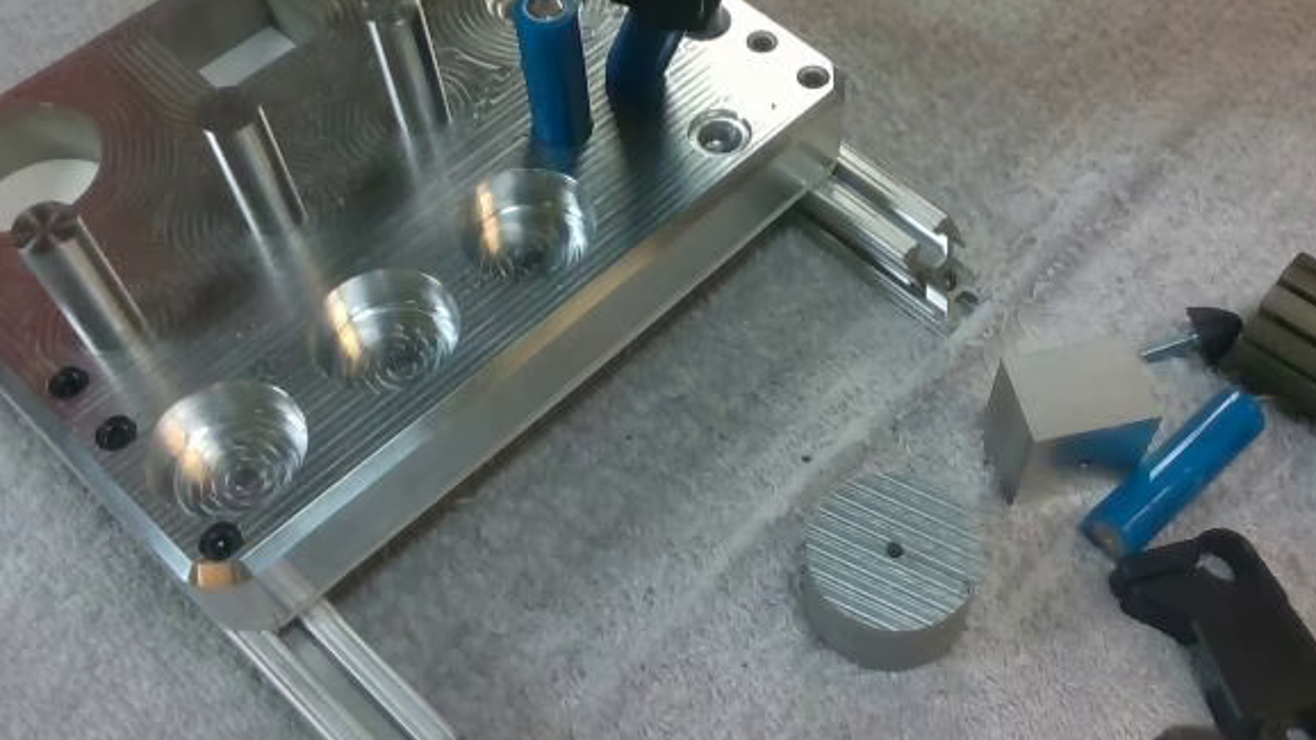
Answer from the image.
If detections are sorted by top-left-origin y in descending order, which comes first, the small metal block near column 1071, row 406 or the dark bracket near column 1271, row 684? the dark bracket
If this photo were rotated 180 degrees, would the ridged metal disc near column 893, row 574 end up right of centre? no
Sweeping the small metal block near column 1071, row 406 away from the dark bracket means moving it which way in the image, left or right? left
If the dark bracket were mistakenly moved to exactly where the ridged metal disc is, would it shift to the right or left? left
